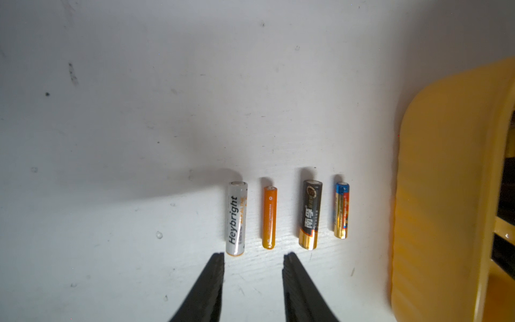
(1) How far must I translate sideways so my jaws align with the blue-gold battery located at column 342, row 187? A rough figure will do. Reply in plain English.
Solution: Taken left-right from the claw, the blue-gold battery located at column 342, row 187 is located 3 inches to the right.
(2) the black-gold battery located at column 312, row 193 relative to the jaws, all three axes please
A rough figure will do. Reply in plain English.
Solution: The TCP reaches the black-gold battery located at column 312, row 193 after a tool-frame translation of 2 inches to the right, 0 inches up and 2 inches forward.
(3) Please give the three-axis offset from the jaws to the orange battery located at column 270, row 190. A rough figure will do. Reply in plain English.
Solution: The hand-frame displacement from the fingertips to the orange battery located at column 270, row 190 is 0 inches to the right, 0 inches up and 2 inches forward.
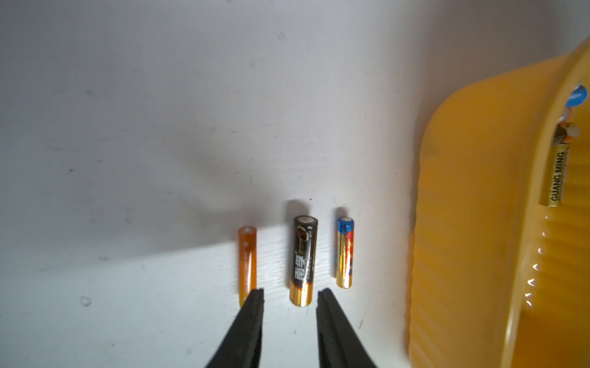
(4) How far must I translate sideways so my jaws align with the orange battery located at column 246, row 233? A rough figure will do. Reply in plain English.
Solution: Taken left-right from the claw, the orange battery located at column 246, row 233 is located 1 inch to the left.
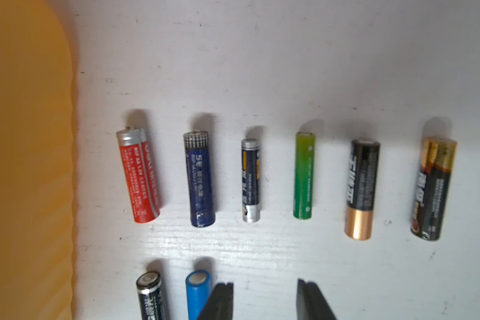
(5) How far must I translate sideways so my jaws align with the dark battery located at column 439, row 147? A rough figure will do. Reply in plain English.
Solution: Taken left-right from the claw, the dark battery located at column 439, row 147 is located 3 inches to the right.
